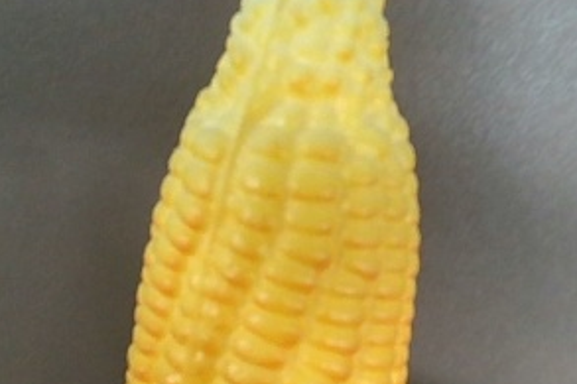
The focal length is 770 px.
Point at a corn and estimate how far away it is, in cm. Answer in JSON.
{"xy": [280, 264], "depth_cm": 10.0}
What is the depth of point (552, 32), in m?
0.134
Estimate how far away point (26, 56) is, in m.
0.141
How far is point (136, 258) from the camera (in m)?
0.149
